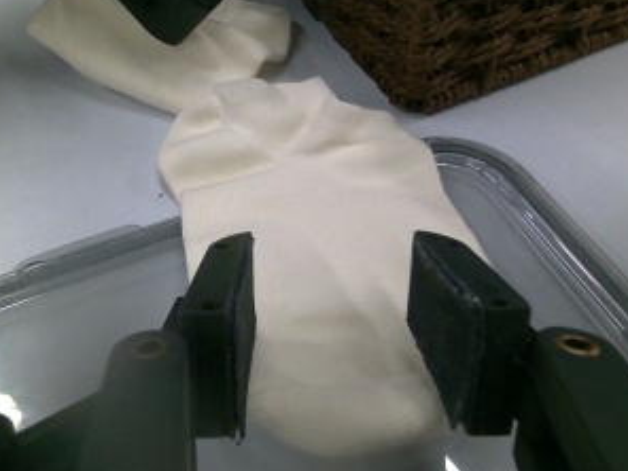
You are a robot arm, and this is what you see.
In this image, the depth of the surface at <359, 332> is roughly 102 mm.
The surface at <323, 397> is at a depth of 91 mm.
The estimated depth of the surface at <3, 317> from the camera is 138 mm.
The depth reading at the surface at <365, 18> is 178 mm.
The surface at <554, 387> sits 60 mm from the camera.
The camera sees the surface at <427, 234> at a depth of 94 mm.
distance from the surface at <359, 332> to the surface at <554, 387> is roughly 47 mm
